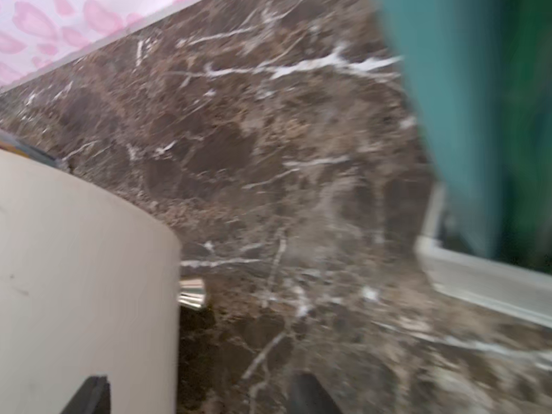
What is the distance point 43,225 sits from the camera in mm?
119

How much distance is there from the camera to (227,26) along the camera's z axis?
0.358 metres

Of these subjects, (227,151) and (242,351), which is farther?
(227,151)

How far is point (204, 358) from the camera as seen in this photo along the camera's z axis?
0.871 feet

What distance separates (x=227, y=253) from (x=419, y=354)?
0.450ft

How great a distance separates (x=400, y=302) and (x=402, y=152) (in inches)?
3.47

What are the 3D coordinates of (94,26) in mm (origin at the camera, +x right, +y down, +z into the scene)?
(-274, -255, 481)

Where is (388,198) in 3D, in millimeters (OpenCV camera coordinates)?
(67, -5, 248)

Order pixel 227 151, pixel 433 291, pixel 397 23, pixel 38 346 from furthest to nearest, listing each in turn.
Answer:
pixel 227 151 > pixel 433 291 > pixel 38 346 > pixel 397 23

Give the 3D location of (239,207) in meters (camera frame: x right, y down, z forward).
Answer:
(-0.032, 0.001, 0.290)

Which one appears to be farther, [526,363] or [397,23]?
[526,363]

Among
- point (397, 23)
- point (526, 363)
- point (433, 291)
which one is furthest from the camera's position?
point (433, 291)

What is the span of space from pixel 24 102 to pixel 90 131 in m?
0.239

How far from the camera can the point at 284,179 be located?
0.924ft

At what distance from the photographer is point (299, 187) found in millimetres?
275

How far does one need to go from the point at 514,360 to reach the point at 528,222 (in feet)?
0.328

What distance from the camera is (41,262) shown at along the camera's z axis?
11.6cm

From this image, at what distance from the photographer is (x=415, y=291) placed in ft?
0.747

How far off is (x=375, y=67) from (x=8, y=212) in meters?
0.254

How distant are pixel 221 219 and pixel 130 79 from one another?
236mm

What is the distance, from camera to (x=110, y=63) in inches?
17.29

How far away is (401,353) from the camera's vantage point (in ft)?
0.726

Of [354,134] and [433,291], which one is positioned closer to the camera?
[433,291]
